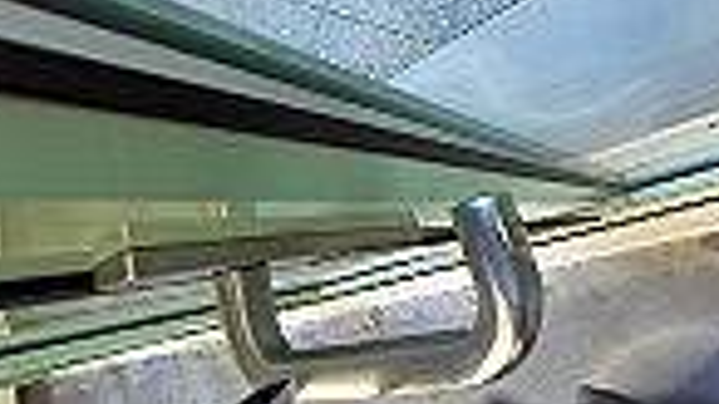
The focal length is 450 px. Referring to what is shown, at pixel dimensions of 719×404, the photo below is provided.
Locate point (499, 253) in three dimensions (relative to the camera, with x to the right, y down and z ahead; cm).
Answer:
(3.8, 1.4, 12.0)

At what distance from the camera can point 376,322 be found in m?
1.462

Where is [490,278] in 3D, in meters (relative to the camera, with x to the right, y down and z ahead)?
(0.036, 0.021, 0.121)

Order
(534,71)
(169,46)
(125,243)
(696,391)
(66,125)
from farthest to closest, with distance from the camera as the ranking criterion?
(534,71) → (696,391) → (125,243) → (169,46) → (66,125)

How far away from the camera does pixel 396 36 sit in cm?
111.2

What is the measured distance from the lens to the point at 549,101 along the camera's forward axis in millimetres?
1091

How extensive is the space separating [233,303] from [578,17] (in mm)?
1084

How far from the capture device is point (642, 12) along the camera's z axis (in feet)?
3.091

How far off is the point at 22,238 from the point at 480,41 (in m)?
1.110

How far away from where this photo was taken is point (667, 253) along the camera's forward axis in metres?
0.939

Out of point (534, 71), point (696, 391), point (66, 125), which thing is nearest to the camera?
point (66, 125)

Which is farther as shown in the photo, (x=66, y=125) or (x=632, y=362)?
(x=632, y=362)

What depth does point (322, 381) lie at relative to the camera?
0.156 metres

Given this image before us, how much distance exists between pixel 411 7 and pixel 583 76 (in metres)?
0.448

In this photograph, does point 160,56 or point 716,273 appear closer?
point 160,56

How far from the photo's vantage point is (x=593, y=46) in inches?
39.33

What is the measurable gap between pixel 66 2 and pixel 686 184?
0.865 metres

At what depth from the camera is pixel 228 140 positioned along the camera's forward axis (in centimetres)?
12.4

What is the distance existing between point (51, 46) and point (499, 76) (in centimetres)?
113.6

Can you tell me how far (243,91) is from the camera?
12.8 cm

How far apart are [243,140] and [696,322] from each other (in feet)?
3.622

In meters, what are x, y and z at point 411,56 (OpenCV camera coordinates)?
(0.132, -0.371, 1.116)

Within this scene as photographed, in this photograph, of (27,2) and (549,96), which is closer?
(27,2)
